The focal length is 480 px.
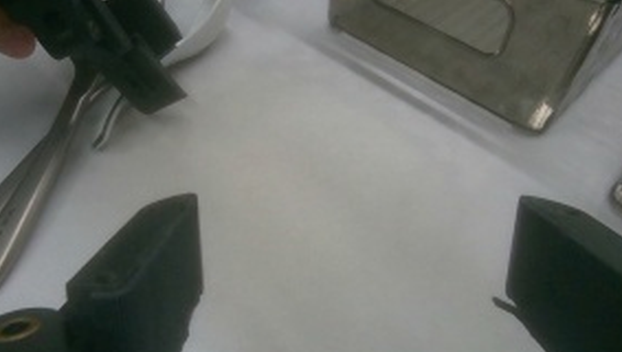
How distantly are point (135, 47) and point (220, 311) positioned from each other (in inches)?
4.83

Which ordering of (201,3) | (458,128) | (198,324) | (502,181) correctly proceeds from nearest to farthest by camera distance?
(198,324)
(502,181)
(458,128)
(201,3)

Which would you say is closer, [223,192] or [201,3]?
[223,192]

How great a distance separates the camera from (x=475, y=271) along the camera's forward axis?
19.5cm

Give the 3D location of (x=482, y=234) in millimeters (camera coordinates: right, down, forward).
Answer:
(75, 26, 208)

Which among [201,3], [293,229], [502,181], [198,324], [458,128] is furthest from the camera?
[201,3]

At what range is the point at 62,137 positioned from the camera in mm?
230

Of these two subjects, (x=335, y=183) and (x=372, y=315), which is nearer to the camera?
(x=372, y=315)

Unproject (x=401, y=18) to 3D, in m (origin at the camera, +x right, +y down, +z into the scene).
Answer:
(0.050, -0.086, 0.265)

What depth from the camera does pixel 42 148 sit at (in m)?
0.226

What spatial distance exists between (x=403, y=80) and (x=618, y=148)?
0.384 ft

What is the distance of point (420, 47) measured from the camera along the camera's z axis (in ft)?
0.871

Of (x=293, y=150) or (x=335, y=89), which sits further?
(x=335, y=89)

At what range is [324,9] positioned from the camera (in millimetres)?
324

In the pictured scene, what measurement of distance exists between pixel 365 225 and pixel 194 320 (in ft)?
0.267

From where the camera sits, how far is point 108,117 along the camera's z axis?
239 mm

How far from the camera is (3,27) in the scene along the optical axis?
0.196m

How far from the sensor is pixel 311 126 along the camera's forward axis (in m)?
0.249

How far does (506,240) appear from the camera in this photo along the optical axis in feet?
0.674

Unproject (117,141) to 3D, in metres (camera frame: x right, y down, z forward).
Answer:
(-0.096, -0.017, 0.238)

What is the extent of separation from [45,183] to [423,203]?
17.1 centimetres

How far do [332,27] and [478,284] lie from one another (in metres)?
0.191

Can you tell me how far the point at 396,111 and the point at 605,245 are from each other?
7.32 inches
